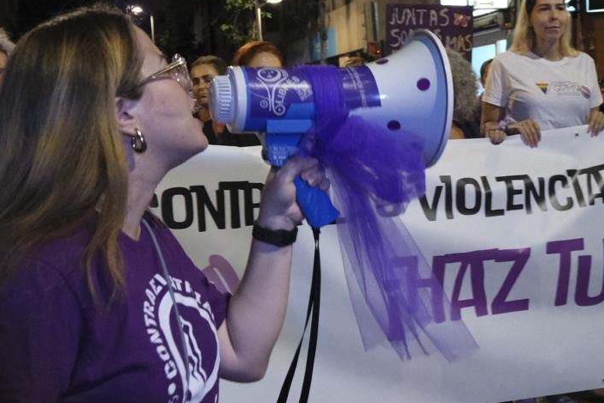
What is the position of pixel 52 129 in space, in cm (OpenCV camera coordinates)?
(-35, -10, 147)

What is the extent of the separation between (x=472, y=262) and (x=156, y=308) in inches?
115

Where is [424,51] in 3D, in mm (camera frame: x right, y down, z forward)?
(237, -288, 1912)

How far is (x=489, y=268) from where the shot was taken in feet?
14.2

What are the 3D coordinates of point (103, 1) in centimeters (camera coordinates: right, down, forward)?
(-37, -37, 192)

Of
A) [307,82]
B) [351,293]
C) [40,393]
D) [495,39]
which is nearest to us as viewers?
[40,393]

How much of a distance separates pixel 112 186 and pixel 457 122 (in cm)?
337

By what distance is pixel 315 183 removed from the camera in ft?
5.78

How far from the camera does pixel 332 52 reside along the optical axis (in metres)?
37.4

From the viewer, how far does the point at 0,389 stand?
1.32 m

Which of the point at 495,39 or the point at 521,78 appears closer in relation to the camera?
the point at 521,78

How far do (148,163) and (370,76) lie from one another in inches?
17.8

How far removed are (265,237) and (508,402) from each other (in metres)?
2.98

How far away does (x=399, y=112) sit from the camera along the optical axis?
1.82 meters

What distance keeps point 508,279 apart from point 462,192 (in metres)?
0.44

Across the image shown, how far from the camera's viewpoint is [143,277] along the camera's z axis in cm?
155

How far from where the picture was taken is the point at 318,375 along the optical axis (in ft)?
13.7

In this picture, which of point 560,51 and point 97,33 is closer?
point 97,33

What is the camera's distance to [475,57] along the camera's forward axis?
2484cm

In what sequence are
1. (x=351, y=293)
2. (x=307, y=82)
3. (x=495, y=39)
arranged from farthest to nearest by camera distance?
(x=495, y=39) → (x=351, y=293) → (x=307, y=82)

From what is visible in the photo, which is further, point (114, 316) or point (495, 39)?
point (495, 39)

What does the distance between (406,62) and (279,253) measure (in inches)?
17.0

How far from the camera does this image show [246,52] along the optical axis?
197 inches
